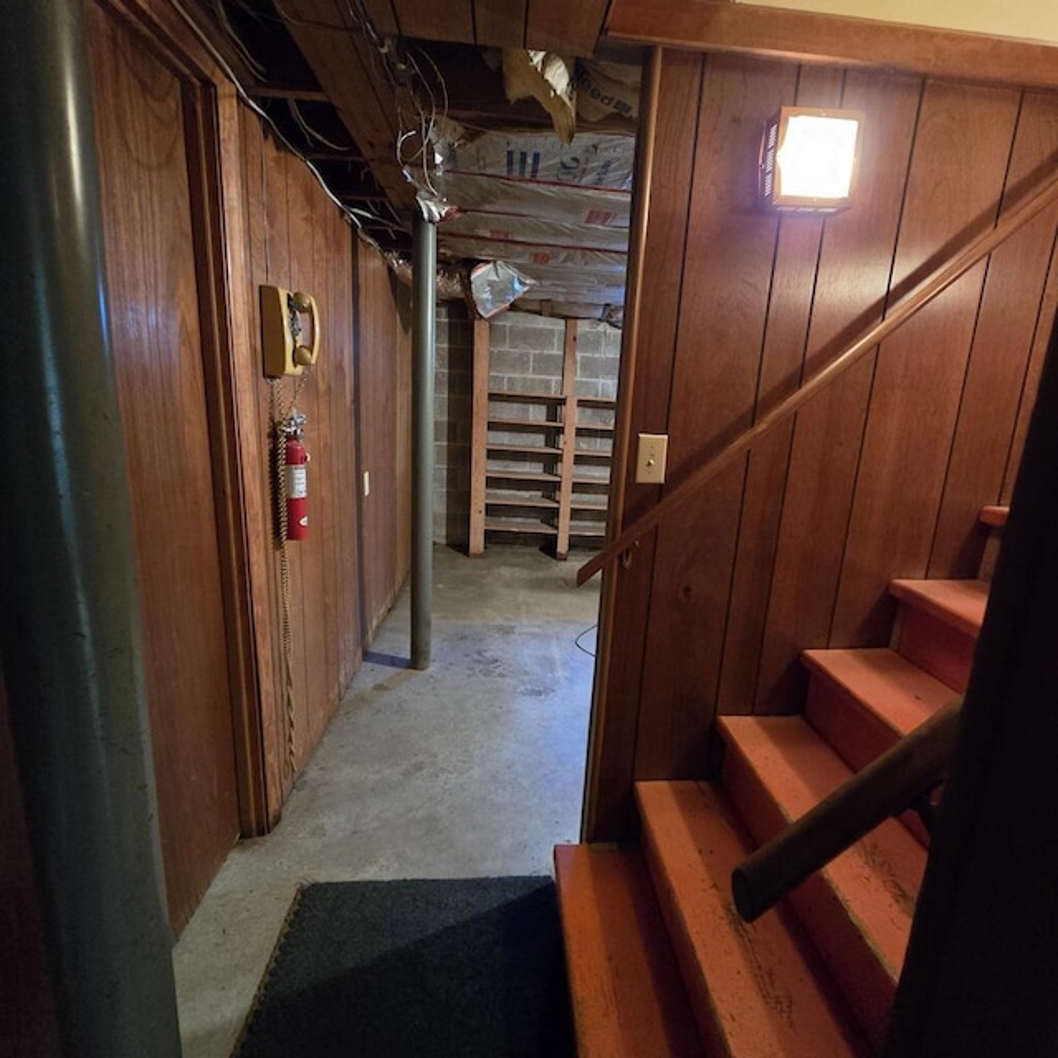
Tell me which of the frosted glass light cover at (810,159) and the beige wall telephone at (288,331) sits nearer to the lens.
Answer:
the frosted glass light cover
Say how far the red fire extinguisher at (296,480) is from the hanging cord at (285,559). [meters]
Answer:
~0.244 meters
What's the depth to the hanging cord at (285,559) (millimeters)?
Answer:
~1862 millimeters
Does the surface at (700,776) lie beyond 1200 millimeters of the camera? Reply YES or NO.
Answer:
YES
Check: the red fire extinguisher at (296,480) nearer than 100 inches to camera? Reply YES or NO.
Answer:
YES
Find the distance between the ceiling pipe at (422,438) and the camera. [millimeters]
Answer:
~2531 millimeters
